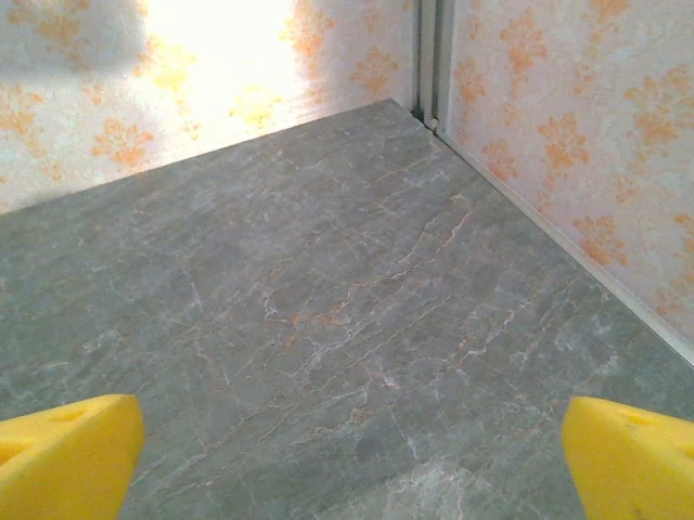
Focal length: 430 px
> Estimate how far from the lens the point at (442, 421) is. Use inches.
9.7 in
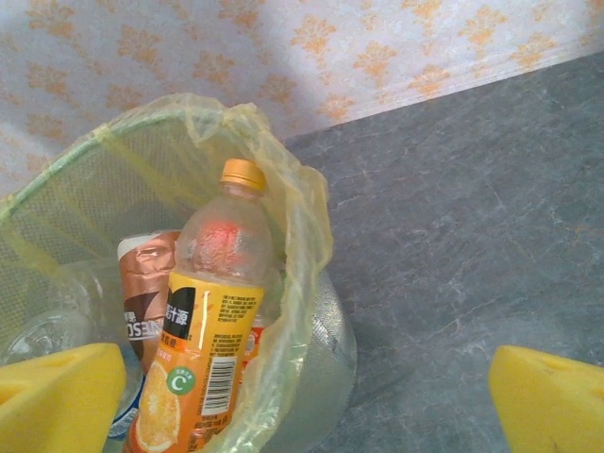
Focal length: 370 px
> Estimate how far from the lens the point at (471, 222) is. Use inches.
17.9 in
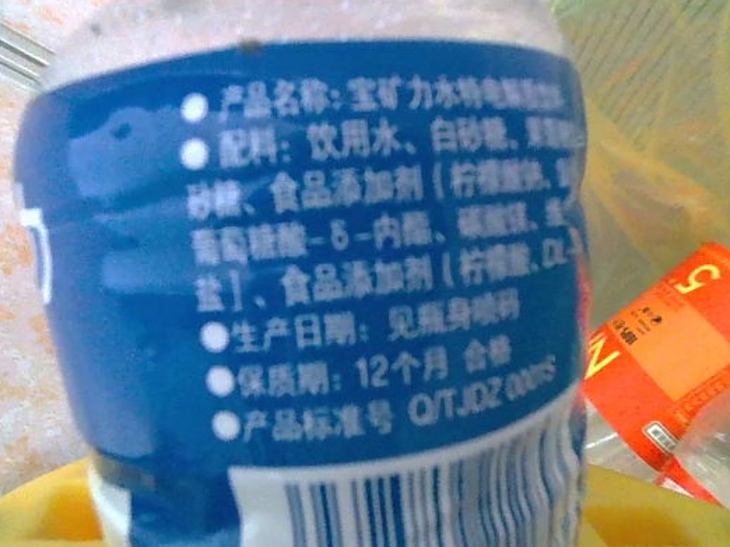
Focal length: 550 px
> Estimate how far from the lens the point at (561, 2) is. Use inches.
5.2 in
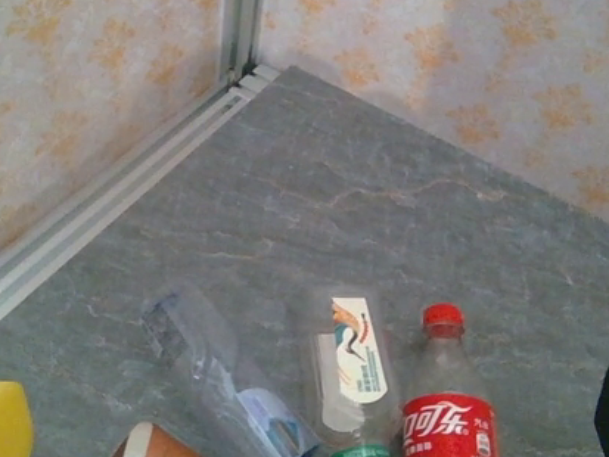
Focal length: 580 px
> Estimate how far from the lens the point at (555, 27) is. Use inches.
19.9 in
